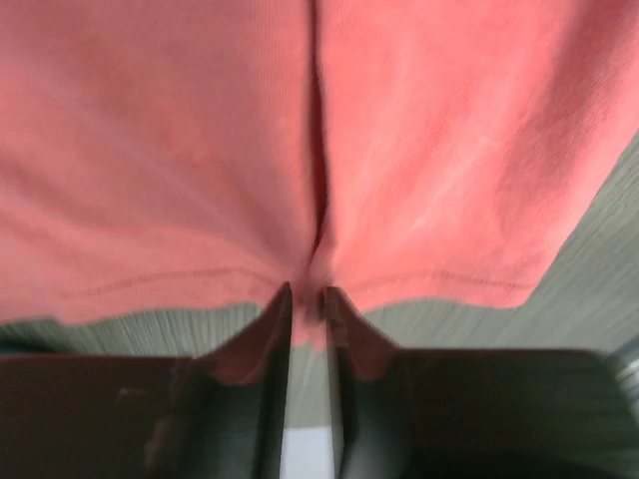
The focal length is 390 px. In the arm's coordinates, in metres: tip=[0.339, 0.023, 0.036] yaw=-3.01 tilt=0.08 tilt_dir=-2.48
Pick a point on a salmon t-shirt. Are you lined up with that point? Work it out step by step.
Salmon t-shirt: pixel (205, 154)
Going straight down, the gripper lands at: (310, 271)
Error right in the picture ~ -0.030 m
Error up in the picture ~ 0.053 m
Picture right, in the arm's axes = (cos(yaw), sin(yaw)) = (cos(-3.01), sin(-3.01)) = (-0.991, -0.131)
Picture up, in the arm's axes = (-sin(yaw), cos(yaw)) = (0.131, -0.991)
Move = error right * picture right + error up * picture up = -0.030 * (-0.991, -0.131) + 0.053 * (0.131, -0.991) = (0.037, -0.049) m
Target = tip + move = (0.339, 0.023) + (0.037, -0.049) = (0.376, -0.026) m
Distance to move = sqrt(0.037**2 + (-0.049)**2) = 0.061 m
Lined up (within 0.02 m)? 0.061 >= 0.02, so no
